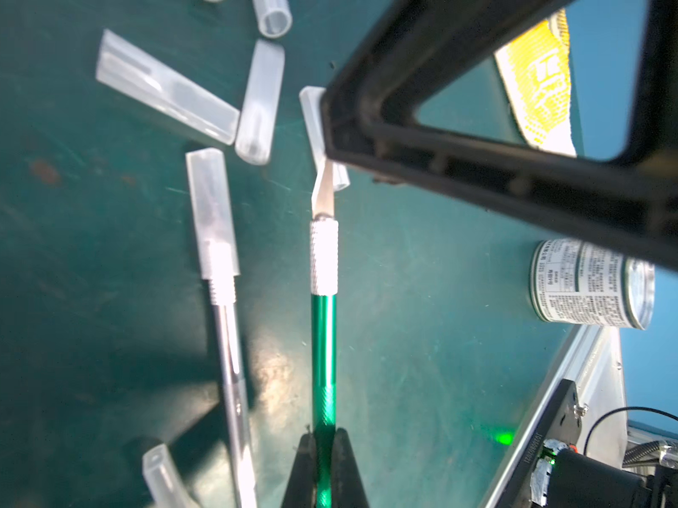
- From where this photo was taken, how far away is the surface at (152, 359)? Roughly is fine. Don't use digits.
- Nine centimetres
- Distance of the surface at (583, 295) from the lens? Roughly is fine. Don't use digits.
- Twenty-three centimetres
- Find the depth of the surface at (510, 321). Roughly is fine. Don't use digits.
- Twenty-four centimetres
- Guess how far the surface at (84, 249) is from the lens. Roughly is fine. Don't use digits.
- Eight centimetres
